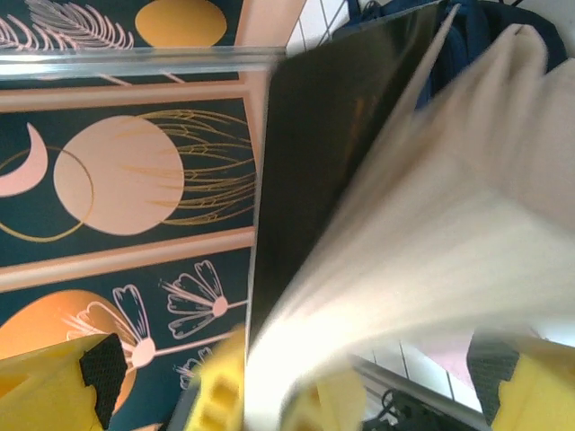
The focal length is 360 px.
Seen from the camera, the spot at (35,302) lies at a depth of 26.0 inches.
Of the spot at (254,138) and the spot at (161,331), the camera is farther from the spot at (254,138).
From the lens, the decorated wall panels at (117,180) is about 29.0 inches away.
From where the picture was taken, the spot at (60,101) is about 28.7 inches away.
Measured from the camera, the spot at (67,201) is 27.7 inches away.
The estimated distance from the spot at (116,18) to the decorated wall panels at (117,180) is 12.1 inches.
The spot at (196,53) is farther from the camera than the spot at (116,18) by 5.2 inches.
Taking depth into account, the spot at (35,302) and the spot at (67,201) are 7.8 inches apart.
